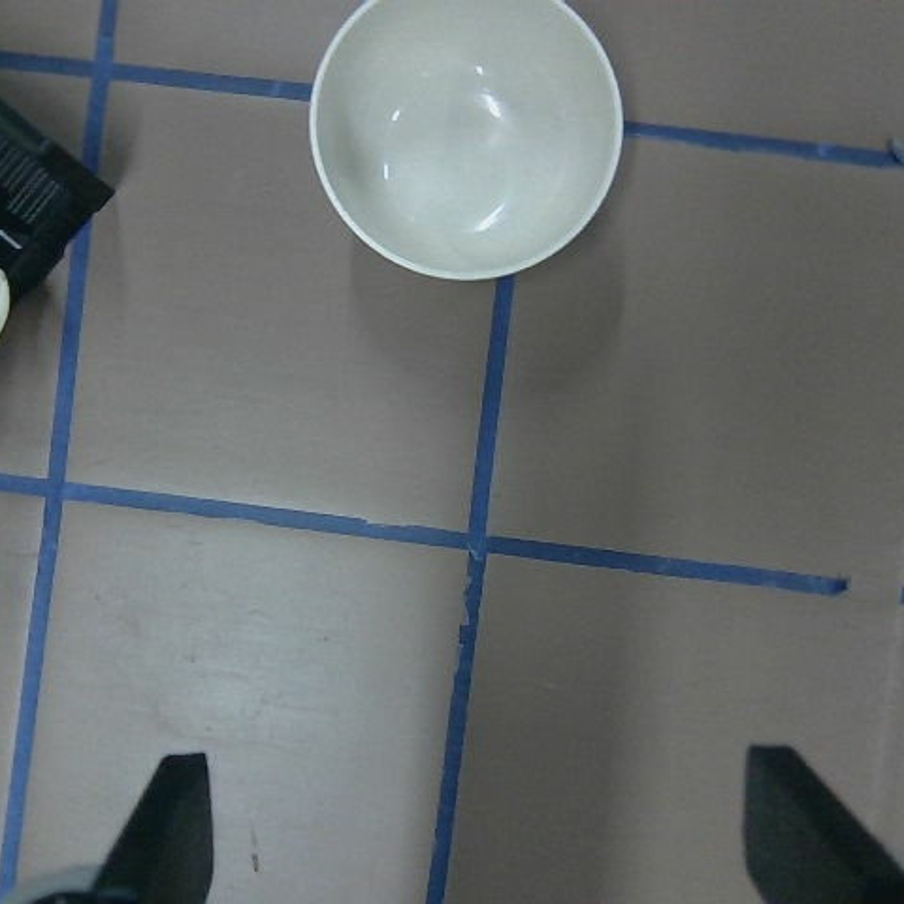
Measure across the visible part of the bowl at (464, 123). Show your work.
Real span ≈ 15.1 cm
Edges: (311, 139), (620, 139)
Apparent span = 620 − 311 = 309 px
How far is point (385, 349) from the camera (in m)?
0.490
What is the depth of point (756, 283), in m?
0.486
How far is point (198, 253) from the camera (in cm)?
49.2
